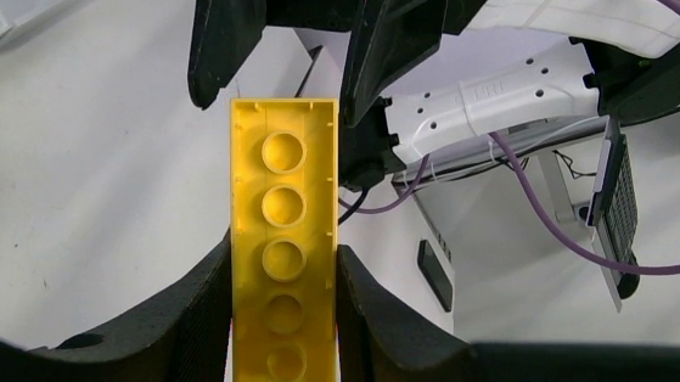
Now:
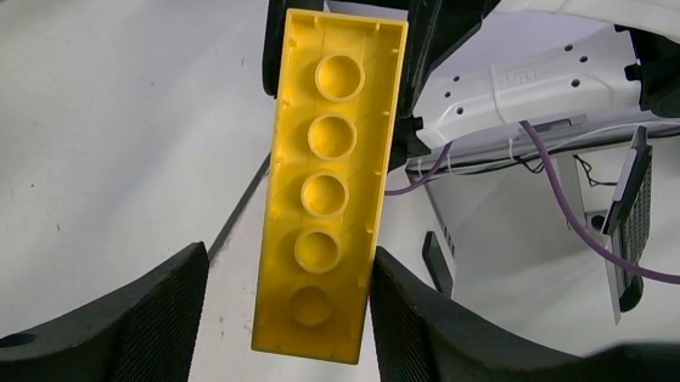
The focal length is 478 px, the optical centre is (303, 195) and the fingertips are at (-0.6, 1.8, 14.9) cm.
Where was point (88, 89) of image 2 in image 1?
[63, 145]
